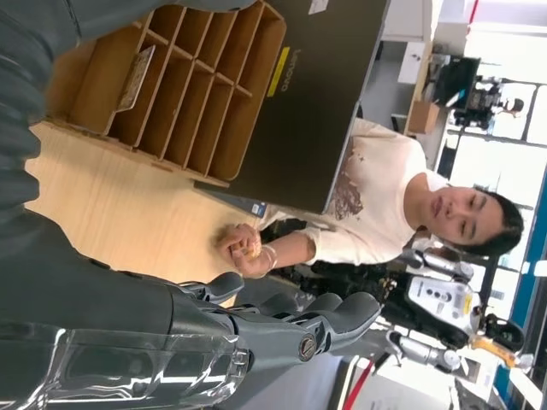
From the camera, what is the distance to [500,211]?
32.68 inches

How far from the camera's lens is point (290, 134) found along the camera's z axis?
0.439 m

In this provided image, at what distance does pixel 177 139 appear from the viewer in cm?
36.8

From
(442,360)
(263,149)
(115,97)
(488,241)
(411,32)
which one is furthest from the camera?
(442,360)

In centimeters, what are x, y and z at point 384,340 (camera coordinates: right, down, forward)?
(59.8, 73.1, 194.8)

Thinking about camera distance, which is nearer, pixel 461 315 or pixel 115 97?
pixel 115 97

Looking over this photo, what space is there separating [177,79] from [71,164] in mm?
140

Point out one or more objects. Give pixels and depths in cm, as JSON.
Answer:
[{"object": "wooden organizer", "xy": [173, 85], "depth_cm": 35.4}, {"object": "pale card", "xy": [134, 77], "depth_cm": 30.9}]

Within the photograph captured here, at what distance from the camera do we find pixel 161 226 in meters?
0.517

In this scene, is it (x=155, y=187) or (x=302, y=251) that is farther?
(x=302, y=251)

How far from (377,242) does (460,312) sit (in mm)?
1185

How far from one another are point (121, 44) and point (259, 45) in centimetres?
15.0

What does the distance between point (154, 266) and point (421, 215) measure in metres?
0.721

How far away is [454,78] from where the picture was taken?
113.24 inches

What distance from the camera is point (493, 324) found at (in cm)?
193.7

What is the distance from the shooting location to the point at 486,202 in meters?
0.849

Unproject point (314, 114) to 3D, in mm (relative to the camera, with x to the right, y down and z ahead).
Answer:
(48, -103, 423)

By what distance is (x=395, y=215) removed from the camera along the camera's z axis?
3.311ft
